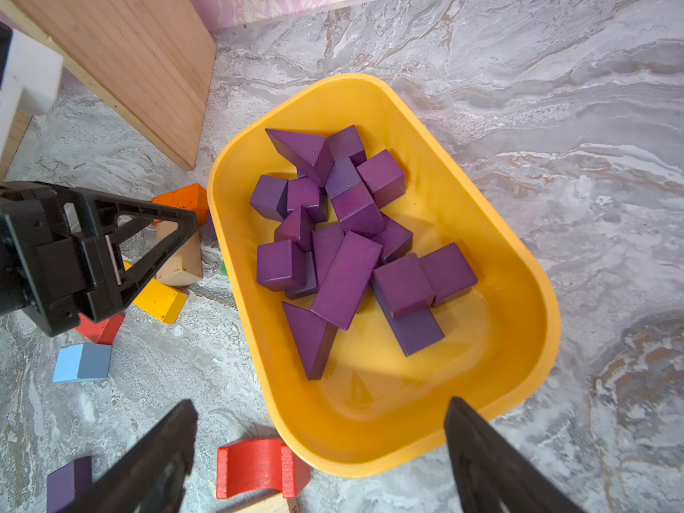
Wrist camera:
Prompt: Say the depth of the spot at pixel (270,472). Roughly is fine. Don't use digits.
Response: two hundred one millimetres

Prompt: Is the spot at pixel (425,113) nearer than 200 millimetres to the camera or not? (Y/N)
Response: N

Prompt: Q: distance between the spot at pixel (483,287) and the spot at pixel (425,113)? Roughly is fine. Don't use digits.
Response: one hundred sixty-five millimetres

Prompt: depth of the spot at pixel (229,155)
Roughly is fine. Don't use digits.
Response: two hundred forty millimetres

